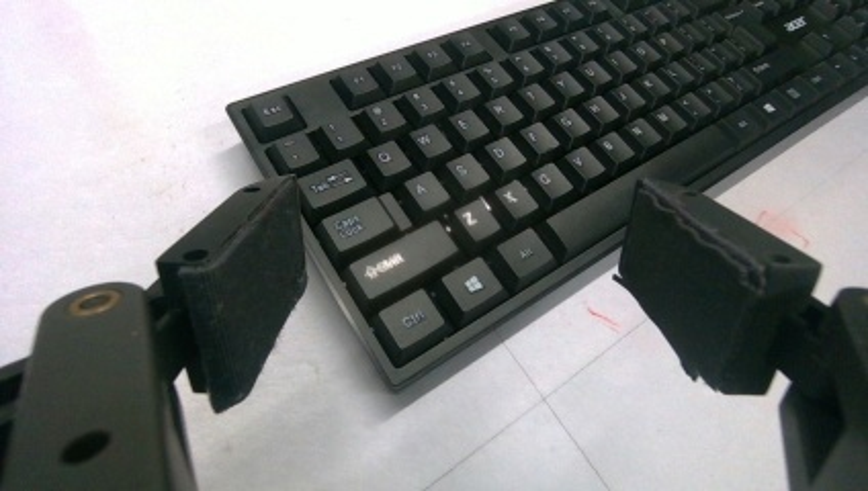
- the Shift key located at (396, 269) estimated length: 1.5 in.
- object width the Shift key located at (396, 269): 0.7 in.
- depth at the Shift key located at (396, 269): 5.8 in.
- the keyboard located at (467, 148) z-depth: 7.0 in.
